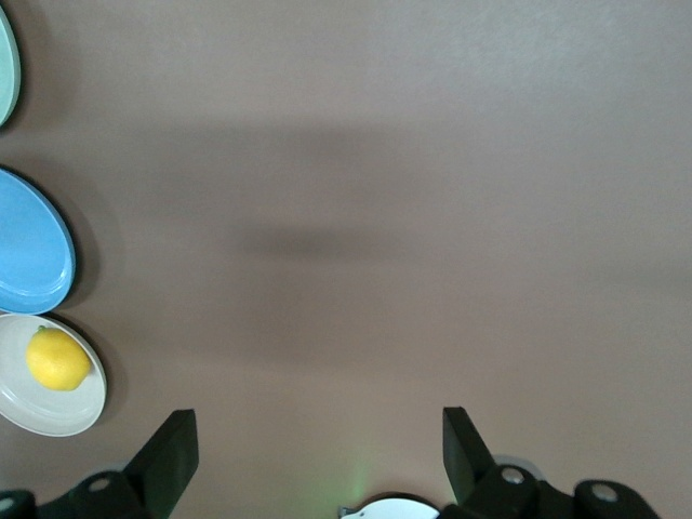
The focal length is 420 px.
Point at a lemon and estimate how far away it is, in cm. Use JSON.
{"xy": [58, 362], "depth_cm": 53.2}
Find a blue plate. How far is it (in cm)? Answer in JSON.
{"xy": [37, 249], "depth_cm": 51.8}
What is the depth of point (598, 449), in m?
0.50
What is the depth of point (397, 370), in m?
0.50
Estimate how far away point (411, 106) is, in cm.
38.9
